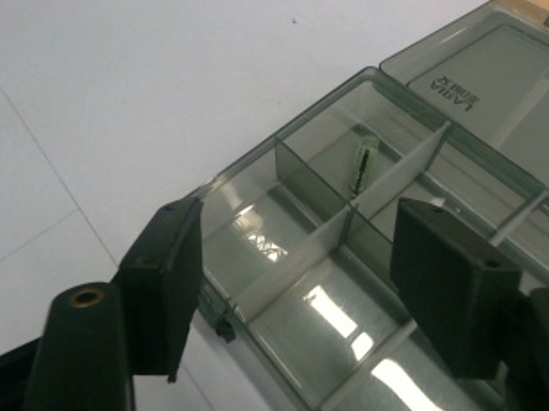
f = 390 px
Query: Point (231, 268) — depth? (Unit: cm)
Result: Looks like 19.3 centimeters.
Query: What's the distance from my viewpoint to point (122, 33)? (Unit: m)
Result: I'd estimate 0.276 meters.
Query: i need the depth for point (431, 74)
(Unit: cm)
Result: That's 22.5 centimeters.
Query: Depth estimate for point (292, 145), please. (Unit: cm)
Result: 20.4 centimeters from the camera.
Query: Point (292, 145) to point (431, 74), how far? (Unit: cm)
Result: The distance is about 9.4 centimeters.
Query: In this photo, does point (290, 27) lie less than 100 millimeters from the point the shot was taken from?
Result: no
